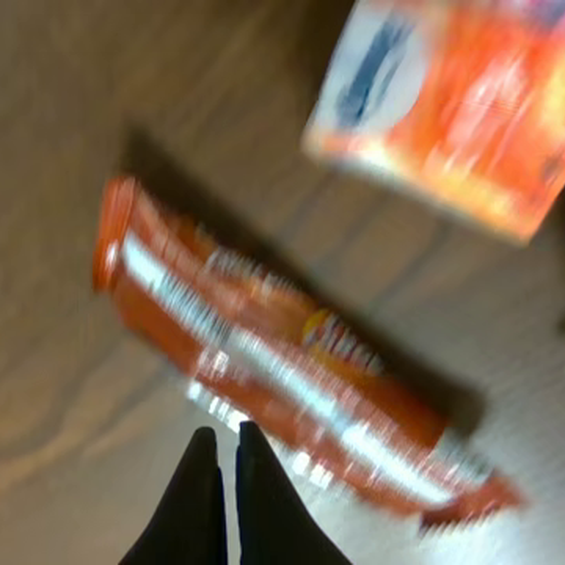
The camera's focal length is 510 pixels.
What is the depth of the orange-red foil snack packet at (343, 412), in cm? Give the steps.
Actual size ≈ 17.4 cm
Edges: (99, 240), (488, 514)
Size in pixels = √((488 − 99)² + (514 − 240)²) = 476 px
Depth = focal length × actual size / size in pixels = 510 × 17.4 / 476 = 18.6 cm
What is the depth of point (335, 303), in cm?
19.1
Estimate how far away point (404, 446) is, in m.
0.177
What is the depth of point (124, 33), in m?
0.183
